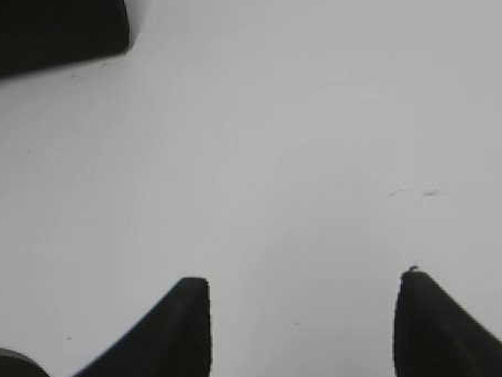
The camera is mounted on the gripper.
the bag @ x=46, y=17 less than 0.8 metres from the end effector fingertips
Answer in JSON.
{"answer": true}
